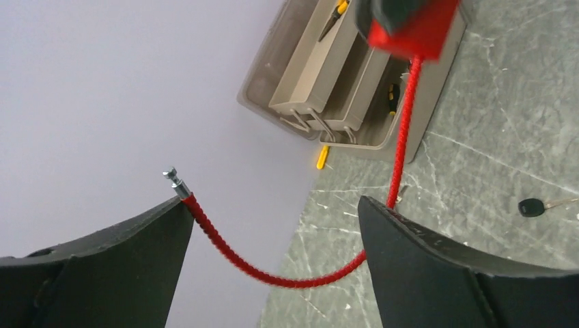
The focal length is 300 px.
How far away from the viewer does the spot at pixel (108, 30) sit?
I'd estimate 60.1 cm.
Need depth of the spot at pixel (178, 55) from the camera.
66.7 cm.
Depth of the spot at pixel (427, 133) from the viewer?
The spot at pixel (427, 133) sits about 61.3 cm away.
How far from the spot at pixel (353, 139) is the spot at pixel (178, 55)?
About 43.5 cm, straight-line.
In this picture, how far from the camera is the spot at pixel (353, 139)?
Around 61.6 cm.
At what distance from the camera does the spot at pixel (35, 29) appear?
Depth: 54.9 cm.
